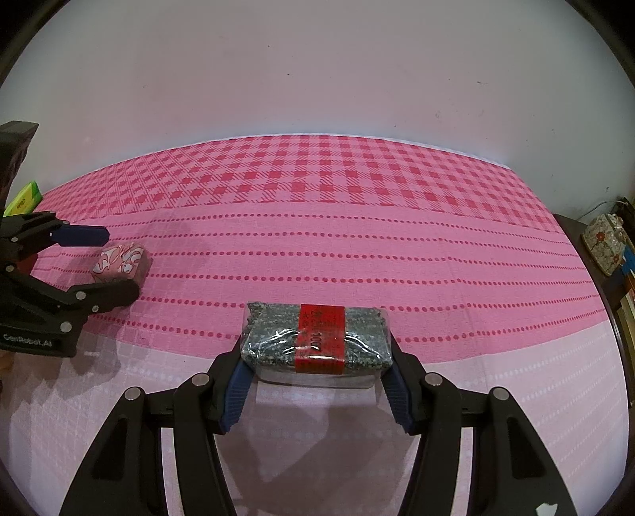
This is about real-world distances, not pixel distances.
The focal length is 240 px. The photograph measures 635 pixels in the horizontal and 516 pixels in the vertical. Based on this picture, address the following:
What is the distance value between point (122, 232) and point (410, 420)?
0.849ft

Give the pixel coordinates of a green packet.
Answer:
(24, 199)

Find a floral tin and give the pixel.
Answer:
(605, 242)

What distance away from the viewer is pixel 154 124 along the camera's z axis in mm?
266

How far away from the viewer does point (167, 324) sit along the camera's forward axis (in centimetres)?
12.7

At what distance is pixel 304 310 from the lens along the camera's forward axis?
0.101 metres

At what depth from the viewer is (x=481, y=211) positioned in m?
0.203

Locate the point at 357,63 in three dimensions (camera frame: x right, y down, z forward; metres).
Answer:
(0.052, -0.259, 0.223)

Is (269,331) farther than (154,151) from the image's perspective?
No

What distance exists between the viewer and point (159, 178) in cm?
24.1

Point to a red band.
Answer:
(317, 337)

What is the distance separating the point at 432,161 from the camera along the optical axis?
0.265 meters

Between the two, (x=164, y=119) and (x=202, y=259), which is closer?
(x=202, y=259)

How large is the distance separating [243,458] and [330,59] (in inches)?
14.88

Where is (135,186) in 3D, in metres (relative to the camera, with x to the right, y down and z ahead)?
(-0.229, -0.105, 0.236)

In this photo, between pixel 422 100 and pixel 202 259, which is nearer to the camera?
pixel 202 259

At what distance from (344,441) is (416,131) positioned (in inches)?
14.36

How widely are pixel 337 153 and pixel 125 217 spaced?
0.245 metres

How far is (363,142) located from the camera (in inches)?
11.24

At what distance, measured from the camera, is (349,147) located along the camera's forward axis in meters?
0.273
